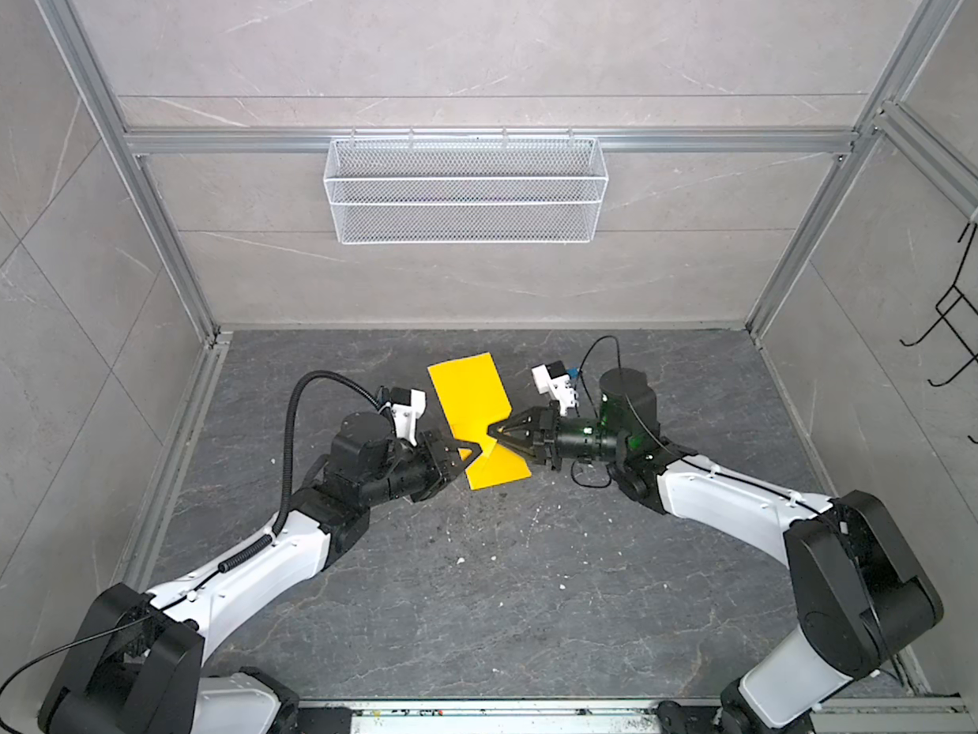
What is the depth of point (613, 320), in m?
1.271
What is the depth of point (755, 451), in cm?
104.4
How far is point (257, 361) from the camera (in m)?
1.181
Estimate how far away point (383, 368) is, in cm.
116.9
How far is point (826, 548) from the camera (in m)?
0.468
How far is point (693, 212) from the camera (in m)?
1.068
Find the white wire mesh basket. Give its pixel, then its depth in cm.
(539, 197), 90.4 cm
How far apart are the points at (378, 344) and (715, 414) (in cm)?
68.3
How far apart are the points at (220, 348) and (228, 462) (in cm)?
31.0
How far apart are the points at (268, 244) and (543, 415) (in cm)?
67.1
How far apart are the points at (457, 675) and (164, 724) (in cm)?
46.3
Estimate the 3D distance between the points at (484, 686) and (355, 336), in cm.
71.7
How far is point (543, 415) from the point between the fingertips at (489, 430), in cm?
9.8
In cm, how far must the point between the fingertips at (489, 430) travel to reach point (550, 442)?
11.0
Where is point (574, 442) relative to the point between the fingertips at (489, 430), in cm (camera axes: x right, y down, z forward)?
10.8, 1.0, -6.3
